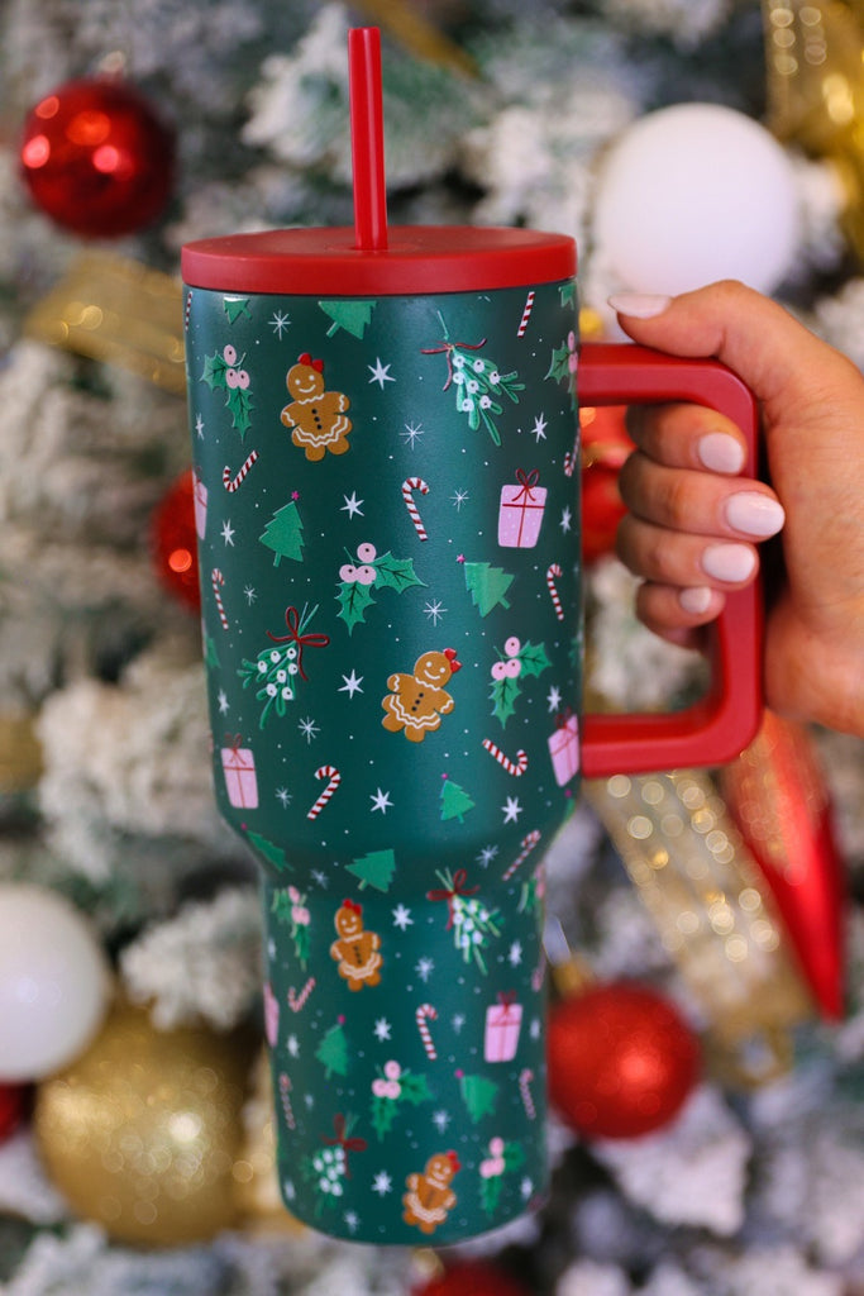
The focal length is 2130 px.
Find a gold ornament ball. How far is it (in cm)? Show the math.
Position in the image: (148, 1129)
Endpoints: (141, 1240), (148, 1015)
Apparent span = √((148 - 141)² + (1240 - 1015)²) = 225 px
True span ≈ 8.5 cm
Distance = focal length · true span / apparent span = 2130 · 8.5 / 225 = 80.5 cm
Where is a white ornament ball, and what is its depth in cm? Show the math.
Position in the image: (697, 203)
Endpoints: (596, 210), (796, 195)
Apparent span = √((796 - 596)² + (210 - 195)²) = 201 px
True span ≈ 6.6 cm
Distance = focal length · true span / apparent span = 2130 · 6.6 / 201 = 69.9 cm
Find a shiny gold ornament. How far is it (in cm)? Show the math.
Position in the image: (710, 915)
Endpoints: (643, 775), (783, 1071)
Apparent span = √((783 - 643)² + (1071 - 775)²) = 327 px
True span ≈ 12.0 cm
Distance = focal length · true span / apparent span = 2130 · 12.0 / 327 = 78.2 cm
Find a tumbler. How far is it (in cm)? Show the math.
Position in the image: (409, 687)
Endpoints: (409, 228), (424, 1239)
Apparent span = √((424 - 409)² + (1239 - 228)²) = 1011 px
True span ≈ 26.3 cm
Distance = focal length · true span / apparent span = 2130 · 26.3 / 1011 = 55.4 cm
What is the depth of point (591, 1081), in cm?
77.1
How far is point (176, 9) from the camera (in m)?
0.77
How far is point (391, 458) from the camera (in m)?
0.53
